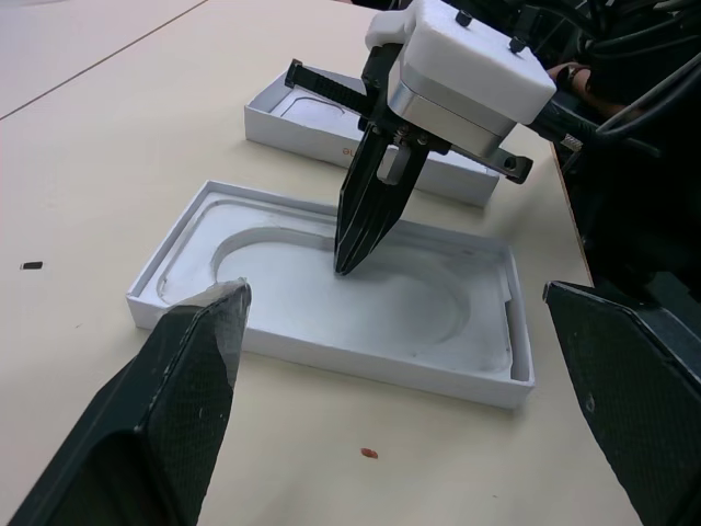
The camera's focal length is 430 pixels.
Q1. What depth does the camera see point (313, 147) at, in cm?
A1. Around 31.4 centimeters.

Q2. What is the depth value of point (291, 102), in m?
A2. Around 0.374 meters.

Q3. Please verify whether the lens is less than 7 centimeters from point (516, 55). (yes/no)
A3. No.

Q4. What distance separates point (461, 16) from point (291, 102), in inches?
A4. Around 9.8 inches.

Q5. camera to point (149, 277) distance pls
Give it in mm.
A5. Around 205 millimeters.

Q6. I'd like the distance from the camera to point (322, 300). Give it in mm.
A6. Around 221 millimeters.

